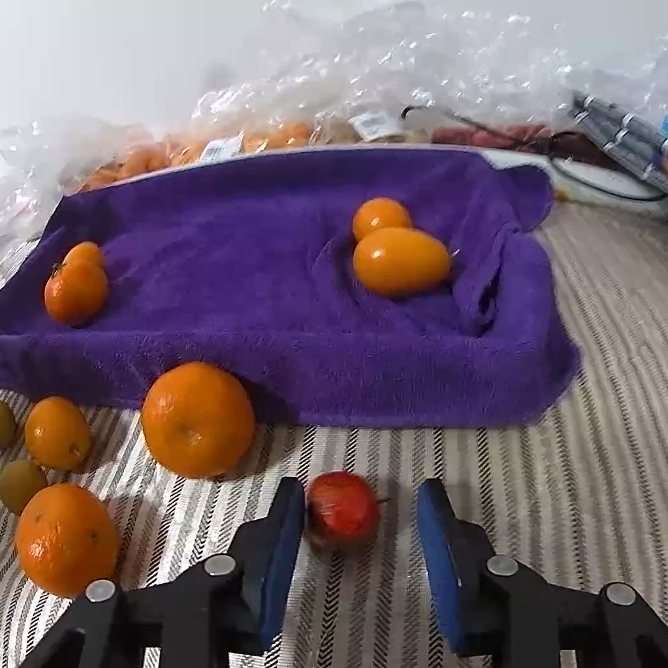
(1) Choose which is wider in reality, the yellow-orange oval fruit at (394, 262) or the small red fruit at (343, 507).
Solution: the yellow-orange oval fruit
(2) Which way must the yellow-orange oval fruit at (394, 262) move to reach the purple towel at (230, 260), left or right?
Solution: left
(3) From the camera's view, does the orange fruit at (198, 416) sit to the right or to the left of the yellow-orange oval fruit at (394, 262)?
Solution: left
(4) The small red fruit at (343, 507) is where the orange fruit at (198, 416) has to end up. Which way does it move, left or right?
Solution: right
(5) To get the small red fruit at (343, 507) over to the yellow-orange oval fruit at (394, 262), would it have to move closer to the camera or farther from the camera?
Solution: farther
